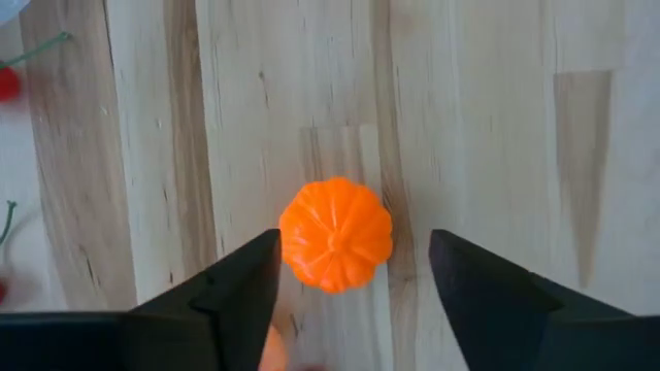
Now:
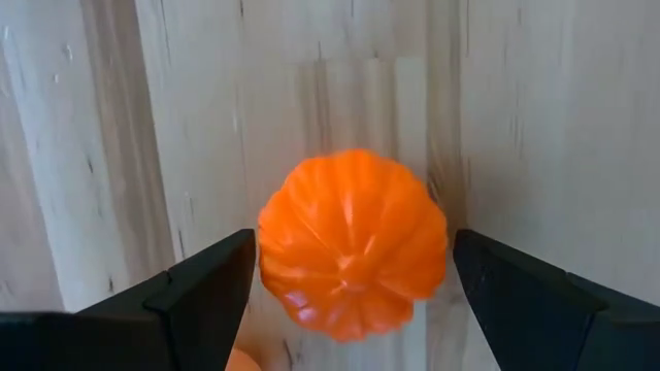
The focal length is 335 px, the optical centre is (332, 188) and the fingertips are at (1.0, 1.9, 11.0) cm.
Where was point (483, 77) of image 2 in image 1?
[412, 134]
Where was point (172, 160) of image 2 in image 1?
[220, 188]
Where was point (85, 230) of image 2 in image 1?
[157, 238]
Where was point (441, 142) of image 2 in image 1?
[390, 173]
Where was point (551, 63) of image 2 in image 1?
[452, 125]
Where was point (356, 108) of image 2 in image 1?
[336, 154]
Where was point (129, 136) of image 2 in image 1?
[192, 175]
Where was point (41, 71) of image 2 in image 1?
[141, 135]
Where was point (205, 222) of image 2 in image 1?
[240, 227]
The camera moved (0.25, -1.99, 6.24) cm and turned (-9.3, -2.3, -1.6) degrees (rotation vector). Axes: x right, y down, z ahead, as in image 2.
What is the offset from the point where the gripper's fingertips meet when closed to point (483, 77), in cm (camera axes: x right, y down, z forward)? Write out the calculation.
In image 1: (412, 134)
Lens distortion: small
With the camera's turn undone = (412, 134) rotated by (9.3, 2.3, 1.6) degrees = (432, 78)
Shift in x = 432 - 483 = -51 px
Pixels from centre = 432 - 332 = 100 px
Depth = (focal length * move right - pixels from centre * move ahead) / shift = (335 * 0.25 - 100 * 6.24) / (-51) = (83.75 - 624) / (-51) = -540.25 / (-51) = 10.6 cm
Right of the camera = (x - centre x) * depth / focal length = (483 - 332) * 10.6 / 335 = 4.8 cm
Down from the camera = (y - centre y) * depth / focal length = (77 - 188) * 10.6 / 335 = -3.5 cm
Offset = (right, down, depth) - fingertips = (4.8, -3.5, 10.6) - (1.0, 1.9, 11.0) = (3.8, -5.4, -0.4) cm
Is that point where the fingertips would close? no
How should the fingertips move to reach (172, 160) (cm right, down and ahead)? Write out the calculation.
In image 1: (220, 188)
Lens distortion: small
With the camera's turn undone = (220, 188) rotated by (9.3, 2.3, 1.6) degrees = (234, 131)
Shift in x = 234 - 172 = 62 px
Pixels from centre = 234 - 332 = -98 px
Depth = (focal length * move right - pixels from centre * move ahead) / shift = (335 * 0.25 - (-98) * 6.24) / 62 = (83.75 - (-611.52)) / 62 = 695.27 / 62 = 11.2 cm
Right of the camera = (x - centre x) * depth / focal length = (172 - 332) * 11.2 / 335 = -5.3 cm
Down from the camera = (y - centre y) * depth / focal length = (160 - 188) * 11.2 / 335 = -0.9 cm
Offset = (right, down, depth) - fingertips = (-5.3, -0.9, 11.2) - (1.0, 1.9, 11.0) = (-6.3, -2.8, 0.2) cm
Is that point where the fingertips would close? no
